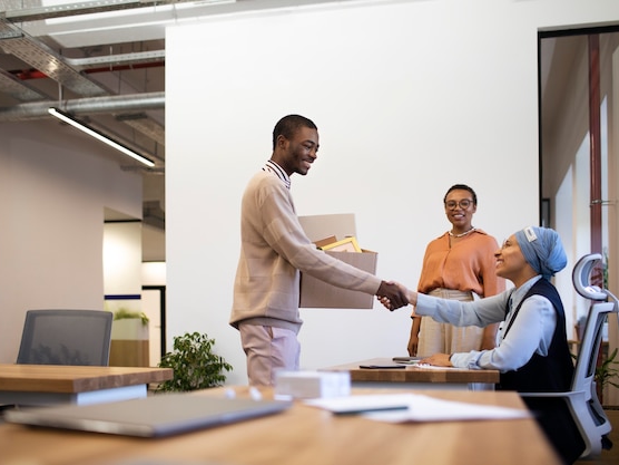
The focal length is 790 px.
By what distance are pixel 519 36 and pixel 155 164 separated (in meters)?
6.42

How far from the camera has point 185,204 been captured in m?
6.30

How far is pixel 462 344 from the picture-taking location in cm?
393

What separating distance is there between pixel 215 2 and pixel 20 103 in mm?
3820

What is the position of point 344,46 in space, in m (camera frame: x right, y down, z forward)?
(0.27, -1.43, 6.11)

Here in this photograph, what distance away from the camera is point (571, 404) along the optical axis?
274 centimetres

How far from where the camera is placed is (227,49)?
635cm

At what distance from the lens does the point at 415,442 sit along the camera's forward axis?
0.89 m

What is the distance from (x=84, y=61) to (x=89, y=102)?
2.90ft

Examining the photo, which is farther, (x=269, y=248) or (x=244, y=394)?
(x=269, y=248)

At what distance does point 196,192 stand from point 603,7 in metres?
3.32

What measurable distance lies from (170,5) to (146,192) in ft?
30.3

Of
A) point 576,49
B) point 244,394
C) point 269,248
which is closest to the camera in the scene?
point 244,394

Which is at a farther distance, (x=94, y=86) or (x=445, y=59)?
(x=94, y=86)

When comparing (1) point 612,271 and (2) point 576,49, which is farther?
(2) point 576,49

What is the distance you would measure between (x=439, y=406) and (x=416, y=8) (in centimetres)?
523

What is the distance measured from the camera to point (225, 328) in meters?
6.14

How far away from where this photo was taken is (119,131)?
1158 centimetres

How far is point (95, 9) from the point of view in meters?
6.18

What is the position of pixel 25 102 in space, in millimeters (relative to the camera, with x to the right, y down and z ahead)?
(-3185, -1459, 8907)

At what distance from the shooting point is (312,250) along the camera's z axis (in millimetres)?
2900

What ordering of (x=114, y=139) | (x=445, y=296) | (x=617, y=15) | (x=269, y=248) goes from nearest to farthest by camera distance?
(x=269, y=248) < (x=445, y=296) < (x=617, y=15) < (x=114, y=139)

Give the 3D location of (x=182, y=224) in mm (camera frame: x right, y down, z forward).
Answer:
(-1010, -62, 6292)
